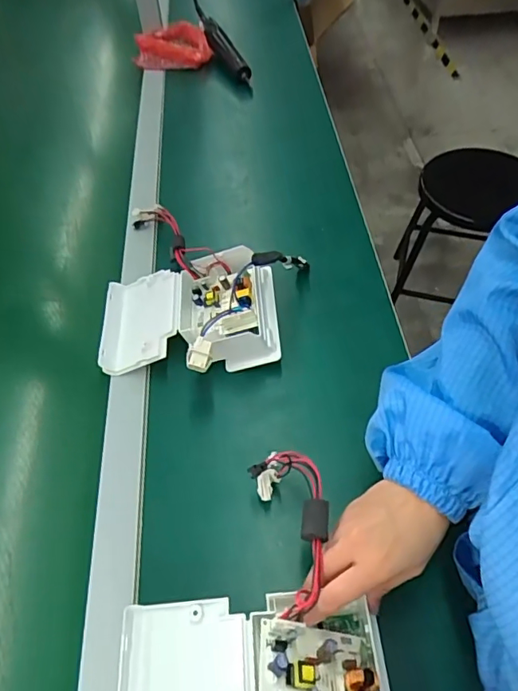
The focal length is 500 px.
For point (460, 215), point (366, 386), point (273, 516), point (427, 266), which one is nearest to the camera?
point (273, 516)

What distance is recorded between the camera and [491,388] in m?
0.368

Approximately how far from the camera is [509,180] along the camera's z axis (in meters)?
1.370

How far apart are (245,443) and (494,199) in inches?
46.90

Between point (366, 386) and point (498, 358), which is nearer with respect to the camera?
point (498, 358)

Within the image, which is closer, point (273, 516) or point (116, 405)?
point (273, 516)

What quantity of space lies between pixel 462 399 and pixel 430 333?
1.249 meters

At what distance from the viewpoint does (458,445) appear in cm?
35.0

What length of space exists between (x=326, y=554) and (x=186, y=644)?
0.120 m

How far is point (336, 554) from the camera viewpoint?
371mm

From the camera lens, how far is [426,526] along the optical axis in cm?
36.4

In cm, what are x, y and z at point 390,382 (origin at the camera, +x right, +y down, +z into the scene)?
(10.8, 3.1, 41.4)

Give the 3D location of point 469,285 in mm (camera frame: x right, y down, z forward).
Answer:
(168, -48, 400)

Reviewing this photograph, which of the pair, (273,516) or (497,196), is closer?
(273,516)

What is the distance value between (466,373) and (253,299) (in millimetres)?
260

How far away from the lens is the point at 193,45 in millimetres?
995

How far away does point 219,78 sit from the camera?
0.967 meters

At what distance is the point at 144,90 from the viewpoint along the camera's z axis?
3.432 ft

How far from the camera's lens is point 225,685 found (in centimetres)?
35.2

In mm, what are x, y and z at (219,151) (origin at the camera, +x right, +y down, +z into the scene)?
(-74, -365, 945)

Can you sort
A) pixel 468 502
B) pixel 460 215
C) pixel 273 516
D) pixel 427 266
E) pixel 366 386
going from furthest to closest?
pixel 427 266, pixel 460 215, pixel 366 386, pixel 273 516, pixel 468 502

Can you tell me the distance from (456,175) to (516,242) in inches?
44.76

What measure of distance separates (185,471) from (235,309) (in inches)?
6.95
